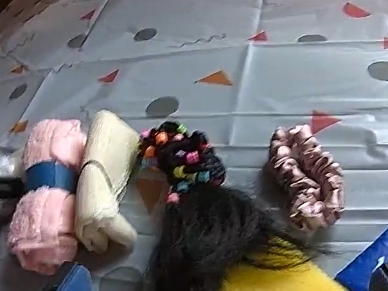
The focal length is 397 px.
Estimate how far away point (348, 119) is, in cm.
29.3
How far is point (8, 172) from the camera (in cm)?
28.4
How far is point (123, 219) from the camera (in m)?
0.24
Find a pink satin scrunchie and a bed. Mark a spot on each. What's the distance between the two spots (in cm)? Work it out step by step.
Pink satin scrunchie: at (306, 183), depth ≈ 24.3 cm
Bed: at (360, 66), depth ≈ 33.7 cm
Difference across the image ≈ 12.0 cm
Depth difference = 33.7 - 24.3 = 9.4 cm
Distance = √(difference across the image² + depth difference²) = √(12.0² + 9.4²) = 15.2 cm
